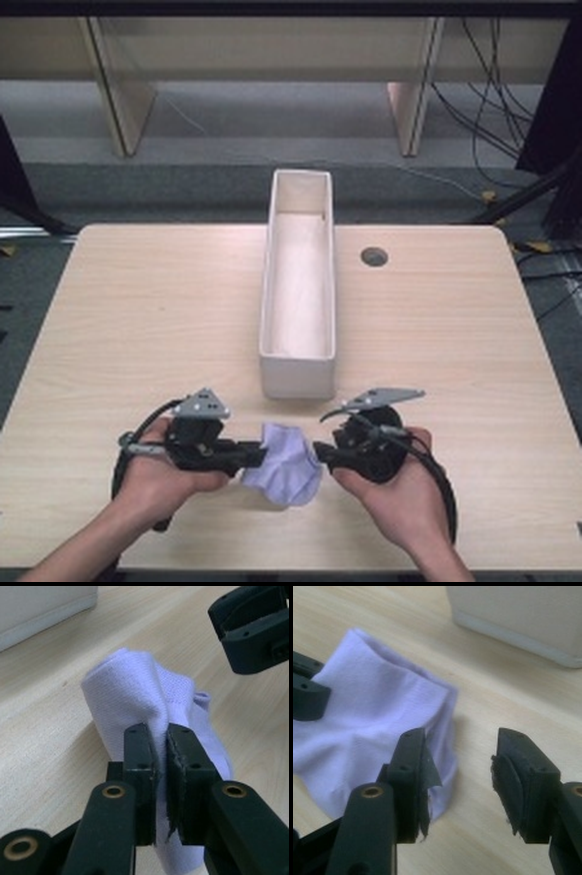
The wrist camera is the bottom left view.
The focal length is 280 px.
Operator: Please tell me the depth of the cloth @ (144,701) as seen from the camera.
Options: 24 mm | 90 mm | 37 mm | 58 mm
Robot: 90 mm
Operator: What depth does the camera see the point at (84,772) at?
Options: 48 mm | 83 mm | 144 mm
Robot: 144 mm
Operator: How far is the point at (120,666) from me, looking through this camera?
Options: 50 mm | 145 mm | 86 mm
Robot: 86 mm
